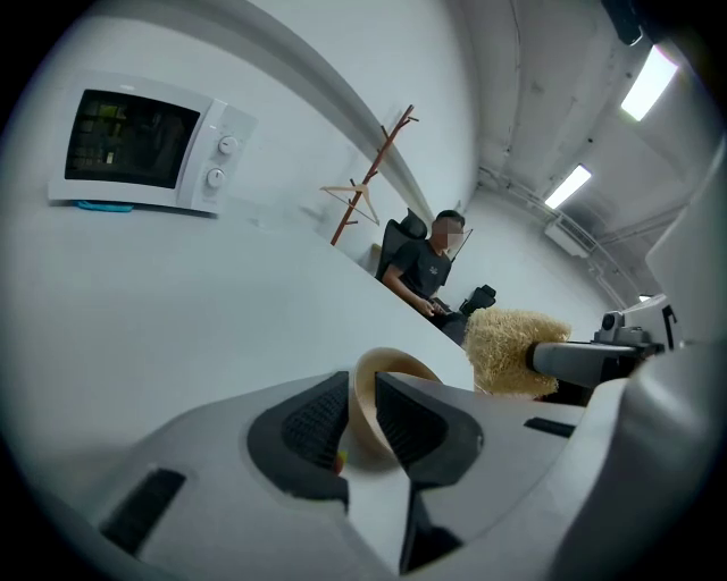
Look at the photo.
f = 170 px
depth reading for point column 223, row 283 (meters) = 0.197
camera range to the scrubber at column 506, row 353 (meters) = 0.106
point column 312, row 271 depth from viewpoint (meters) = 0.373
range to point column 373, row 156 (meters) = 1.134
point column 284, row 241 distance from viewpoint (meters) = 0.438
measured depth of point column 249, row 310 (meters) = 0.190
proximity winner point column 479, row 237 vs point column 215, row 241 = point column 215, row 241
